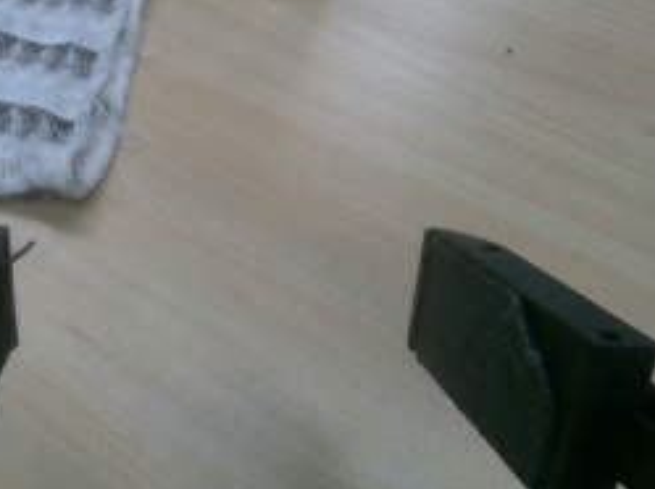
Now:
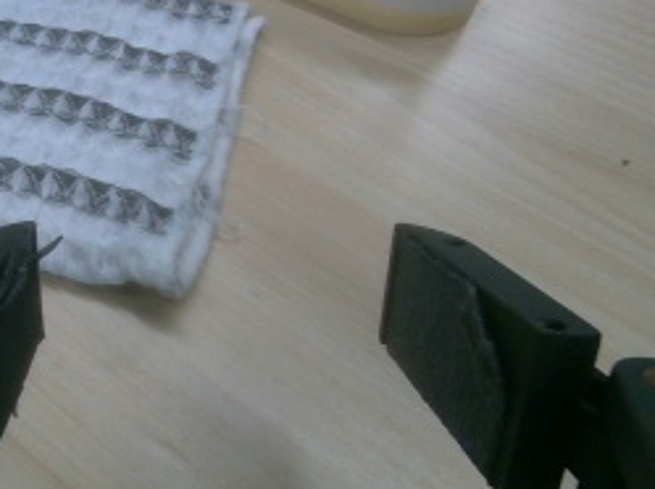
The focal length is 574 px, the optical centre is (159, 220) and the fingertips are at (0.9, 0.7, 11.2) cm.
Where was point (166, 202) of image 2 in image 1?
[68, 115]
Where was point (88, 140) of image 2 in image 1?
out of view
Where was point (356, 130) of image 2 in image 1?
[255, 42]
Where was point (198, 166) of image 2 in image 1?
[99, 82]
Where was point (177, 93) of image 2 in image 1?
[78, 19]
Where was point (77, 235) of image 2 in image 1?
out of view
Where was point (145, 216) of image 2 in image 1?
[47, 129]
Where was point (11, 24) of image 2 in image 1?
out of view
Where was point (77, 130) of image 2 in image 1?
out of view
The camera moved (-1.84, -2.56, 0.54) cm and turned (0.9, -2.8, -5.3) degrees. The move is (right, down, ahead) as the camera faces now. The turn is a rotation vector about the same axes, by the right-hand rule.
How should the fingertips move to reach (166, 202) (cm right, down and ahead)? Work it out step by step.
In image 1: (68, 115)
Lens distortion: small
Without the rotation = (68, 115) rotated by (-0.9, 2.8, 5.3) degrees = (106, 118)
Disparity in y = 118 − 202 = -84 px
Pixels from centre = 118 − 220 = -102 px
Depth = (focal length × move down − pixels from centre × move ahead) ÷ disparity = (574 × (-2.56) − (-102) × 0.54) ÷ (-84) = (-1469.44 − (-55.08)) ÷ (-84) = -1414.36 ÷ (-84) = 16.8 cm
Right of the camera = (x − centre x) × depth ÷ focal length = (166 − 159) × 16.8 ÷ 574 = 0.2 cm
Down from the camera = (y − centre y) × depth ÷ focal length = (202 − 220) × 16.8 ÷ 574 = -0.5 cm
Offset = (right, down, depth) − fingertips = (0.2, -0.5, 16.8) − (0.9, 0.7, 11.2) = (-0.7, -1.2, 5.6) cm
Would closing now pinch that exact spot? no
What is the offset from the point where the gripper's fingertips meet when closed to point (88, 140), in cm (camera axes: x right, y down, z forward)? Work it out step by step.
In image 1: out of view, so can't triangulate
Estimated depth ≈ 18.4 cm
Right of the camera = (x − centre x) × depth ÷ focal length = (88 − 159) × 18.4 ÷ 574 = -2.3 cm
Down from the camera = (y − centre y) × depth ÷ focal length = (140 − 220) × 18.4 ÷ 574 = -2.6 cm
Offset = (right, down, depth) − fingertips = (-2.3, -2.6, 18.4) − (0.9, 0.7, 11.2) = (-3.2, -3.3, 7.2) cm
Would closing now pinch that exact spot? no
